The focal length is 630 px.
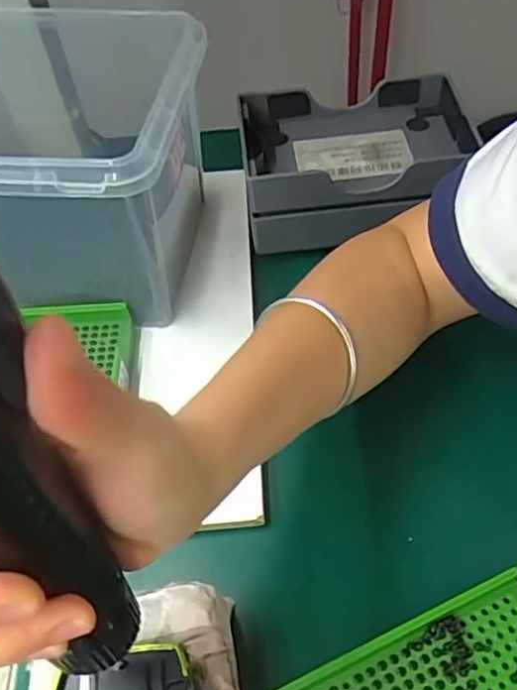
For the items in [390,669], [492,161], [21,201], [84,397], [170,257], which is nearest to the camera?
[84,397]

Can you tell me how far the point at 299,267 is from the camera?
1.488 feet

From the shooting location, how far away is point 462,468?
13.01 inches

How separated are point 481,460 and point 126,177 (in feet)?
0.76

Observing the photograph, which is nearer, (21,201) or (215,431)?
(215,431)

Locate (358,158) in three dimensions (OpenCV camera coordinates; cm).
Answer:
(7.0, -12.5, 45.1)

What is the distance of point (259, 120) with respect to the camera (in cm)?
47.2

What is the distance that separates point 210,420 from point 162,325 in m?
0.21

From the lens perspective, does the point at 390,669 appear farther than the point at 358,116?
No

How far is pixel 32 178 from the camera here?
0.32 m

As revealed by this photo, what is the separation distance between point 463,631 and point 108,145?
49.4 centimetres

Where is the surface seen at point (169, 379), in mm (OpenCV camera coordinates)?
(-58, 25, 424)

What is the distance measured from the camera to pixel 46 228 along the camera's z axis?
34.1cm

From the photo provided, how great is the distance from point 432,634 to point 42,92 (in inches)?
17.26

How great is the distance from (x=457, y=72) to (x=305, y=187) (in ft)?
2.35

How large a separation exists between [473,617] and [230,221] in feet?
1.04

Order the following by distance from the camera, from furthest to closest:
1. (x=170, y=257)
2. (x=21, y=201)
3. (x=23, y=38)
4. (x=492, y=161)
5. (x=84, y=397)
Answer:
(x=23, y=38) > (x=170, y=257) > (x=21, y=201) > (x=492, y=161) > (x=84, y=397)

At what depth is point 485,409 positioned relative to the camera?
0.34 m

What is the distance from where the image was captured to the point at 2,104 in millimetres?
484

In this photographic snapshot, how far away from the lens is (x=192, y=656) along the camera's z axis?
24.6 cm

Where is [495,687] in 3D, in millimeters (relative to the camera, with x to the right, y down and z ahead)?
(101, 145, 242)

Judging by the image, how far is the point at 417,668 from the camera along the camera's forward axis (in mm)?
250

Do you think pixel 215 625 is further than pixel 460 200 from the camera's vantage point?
No
